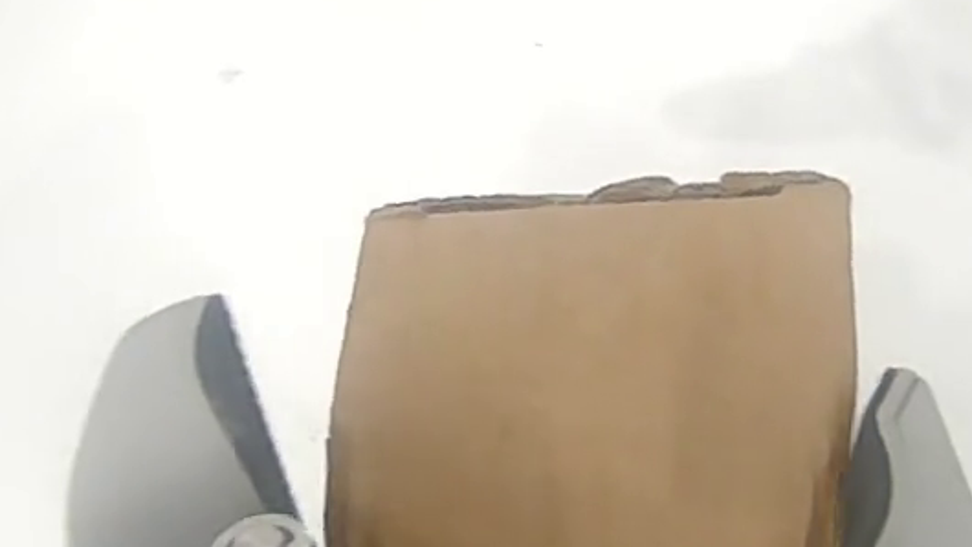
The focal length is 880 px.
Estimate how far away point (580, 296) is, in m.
0.120
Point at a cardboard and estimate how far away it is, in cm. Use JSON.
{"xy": [587, 406], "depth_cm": 11.6}
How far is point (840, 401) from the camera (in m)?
0.117
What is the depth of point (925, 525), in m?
0.103
